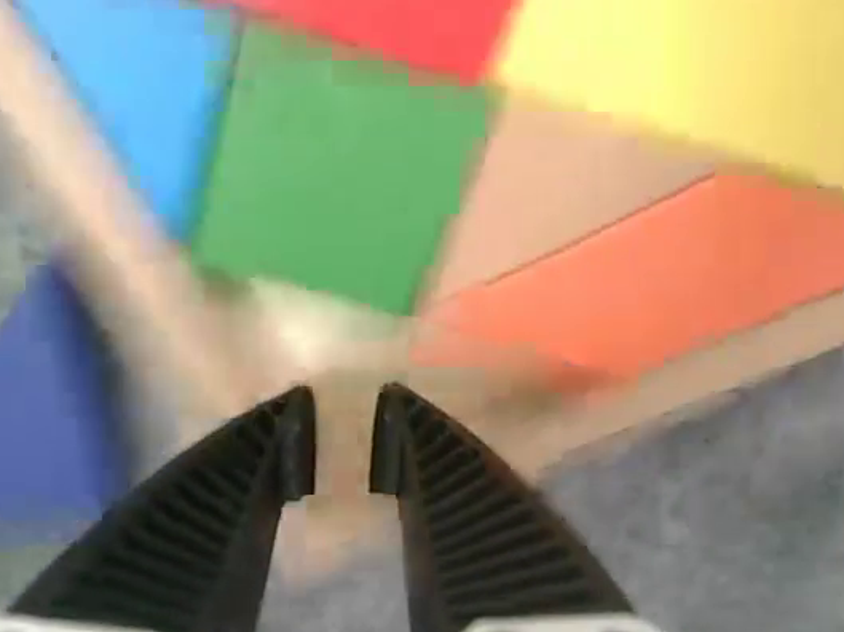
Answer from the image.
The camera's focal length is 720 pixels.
Should the operator aim the camera further left or right to frame the blue triangle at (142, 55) in the middle?
Answer:
left
Which of the blue triangle or the green square sits with a smaller gap to the image's lower border?
Answer:
the green square
If the green square and the blue triangle traded places, would the blue triangle then be on the right or left of the green square in the photo?
Answer:
right
